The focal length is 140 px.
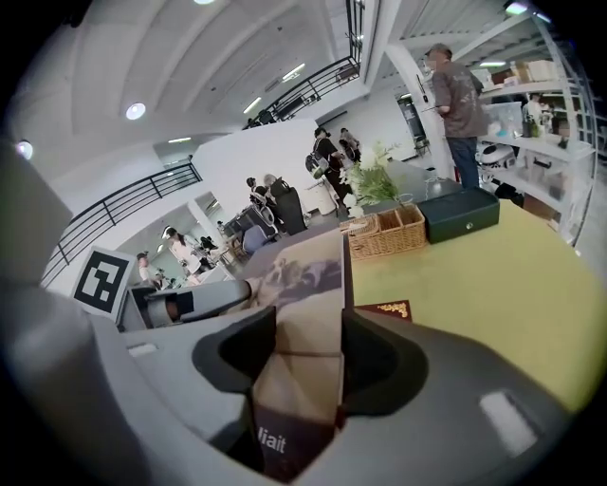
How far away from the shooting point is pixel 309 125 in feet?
8.690

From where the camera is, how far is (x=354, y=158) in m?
4.243

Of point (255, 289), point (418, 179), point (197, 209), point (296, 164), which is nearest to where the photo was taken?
point (255, 289)

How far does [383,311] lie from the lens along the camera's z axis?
24.4cm

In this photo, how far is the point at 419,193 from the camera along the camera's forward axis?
1917 millimetres

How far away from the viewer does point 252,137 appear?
9.614 ft

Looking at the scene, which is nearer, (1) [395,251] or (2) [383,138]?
(1) [395,251]

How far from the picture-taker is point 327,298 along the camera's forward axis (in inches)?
4.19

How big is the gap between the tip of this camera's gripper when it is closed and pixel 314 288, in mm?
19

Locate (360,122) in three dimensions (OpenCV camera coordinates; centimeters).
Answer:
(177.0, -382.7, 382.1)

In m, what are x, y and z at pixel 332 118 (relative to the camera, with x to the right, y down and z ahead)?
(0.838, -4.024, 3.926)

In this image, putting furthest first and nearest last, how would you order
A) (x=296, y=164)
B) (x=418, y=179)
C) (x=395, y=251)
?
(x=296, y=164)
(x=418, y=179)
(x=395, y=251)

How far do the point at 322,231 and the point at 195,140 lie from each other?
270.83 inches

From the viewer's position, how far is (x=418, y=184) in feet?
7.034

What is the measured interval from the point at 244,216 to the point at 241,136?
6.817ft

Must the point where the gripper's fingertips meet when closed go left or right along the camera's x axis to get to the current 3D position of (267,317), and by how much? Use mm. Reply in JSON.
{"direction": "left", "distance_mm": 19}

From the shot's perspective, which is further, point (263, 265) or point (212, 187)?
point (212, 187)

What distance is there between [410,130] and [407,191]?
3674 millimetres

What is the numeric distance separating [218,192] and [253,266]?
15.678 ft

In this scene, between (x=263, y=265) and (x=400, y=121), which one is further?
(x=400, y=121)

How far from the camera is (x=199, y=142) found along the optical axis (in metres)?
4.233

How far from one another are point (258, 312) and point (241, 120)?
7.833 metres

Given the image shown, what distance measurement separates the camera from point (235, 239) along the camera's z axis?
12.326ft

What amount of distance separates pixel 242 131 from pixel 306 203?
247.3 centimetres

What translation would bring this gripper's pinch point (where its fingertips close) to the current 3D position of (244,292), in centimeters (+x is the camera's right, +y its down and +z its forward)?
(-5.7, 0.2, 2.7)

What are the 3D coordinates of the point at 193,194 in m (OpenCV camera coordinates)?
(-3.484, -1.355, 3.588)

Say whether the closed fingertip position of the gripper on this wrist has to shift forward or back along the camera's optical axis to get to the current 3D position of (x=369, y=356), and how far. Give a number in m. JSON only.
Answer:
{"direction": "back", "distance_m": 0.048}
